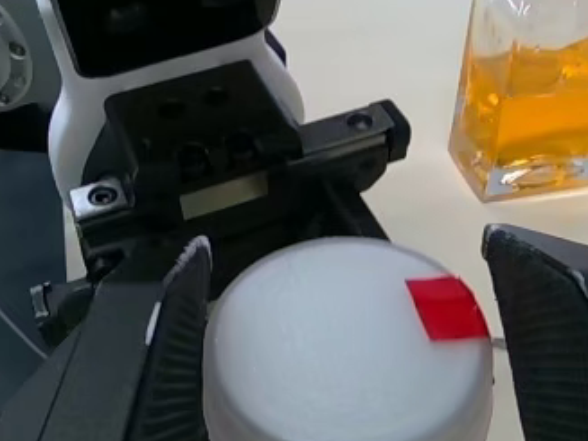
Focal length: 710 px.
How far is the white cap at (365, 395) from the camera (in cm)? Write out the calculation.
Physical span ≈ 3.5 cm
Edges: (204, 395), (491, 395)
Span in pixels = 491 − 204 = 287 px
Depth = focal length × physical span / span in pixels = 710 × 3.5 / 287 = 8.7 cm
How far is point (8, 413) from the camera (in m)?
0.062
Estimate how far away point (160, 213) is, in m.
0.138
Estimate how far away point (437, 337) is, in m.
0.088
